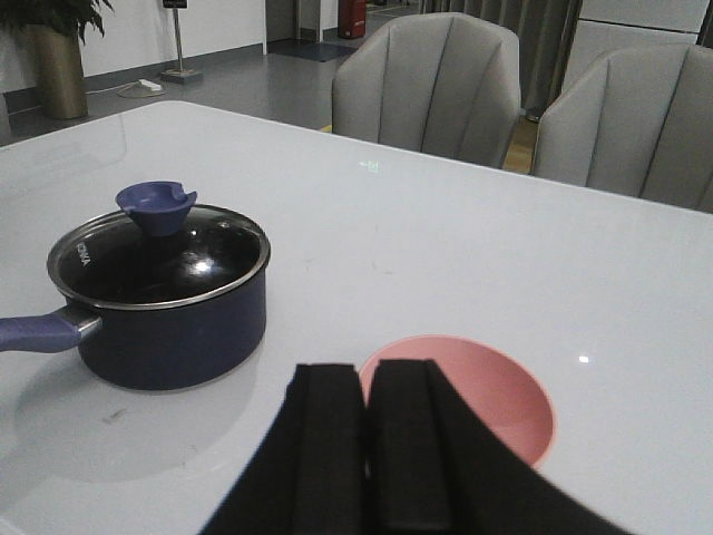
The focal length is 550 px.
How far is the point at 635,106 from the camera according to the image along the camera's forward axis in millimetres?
1178

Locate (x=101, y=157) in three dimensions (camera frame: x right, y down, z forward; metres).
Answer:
(-0.394, -0.152, 0.867)

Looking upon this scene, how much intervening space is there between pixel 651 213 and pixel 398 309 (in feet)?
1.505

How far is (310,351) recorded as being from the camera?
49.8cm

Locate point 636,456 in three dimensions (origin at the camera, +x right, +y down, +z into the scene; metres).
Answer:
(0.213, 0.151, 0.416)

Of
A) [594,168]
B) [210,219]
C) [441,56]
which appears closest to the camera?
[210,219]

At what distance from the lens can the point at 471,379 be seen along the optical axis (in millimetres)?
422

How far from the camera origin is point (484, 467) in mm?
74

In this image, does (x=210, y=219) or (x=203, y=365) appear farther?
(x=210, y=219)

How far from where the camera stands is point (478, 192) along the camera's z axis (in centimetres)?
82.5

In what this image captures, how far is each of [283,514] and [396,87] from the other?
1430 mm

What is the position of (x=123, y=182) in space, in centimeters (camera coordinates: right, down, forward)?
(-33.2, -10.4, 79.5)

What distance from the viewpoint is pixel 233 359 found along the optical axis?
1.508ft

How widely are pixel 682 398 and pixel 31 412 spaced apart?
529mm

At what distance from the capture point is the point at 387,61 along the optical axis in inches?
55.16

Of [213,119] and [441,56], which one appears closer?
[213,119]

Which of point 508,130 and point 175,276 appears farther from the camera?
point 508,130

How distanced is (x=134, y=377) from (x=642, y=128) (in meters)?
1.152

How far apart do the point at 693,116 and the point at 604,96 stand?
17.7 cm

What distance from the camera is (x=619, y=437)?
431 millimetres

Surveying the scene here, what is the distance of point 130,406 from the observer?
43.3 cm

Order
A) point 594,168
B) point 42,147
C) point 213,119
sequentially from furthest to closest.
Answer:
point 594,168 > point 213,119 > point 42,147

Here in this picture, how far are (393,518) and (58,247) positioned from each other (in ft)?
1.493
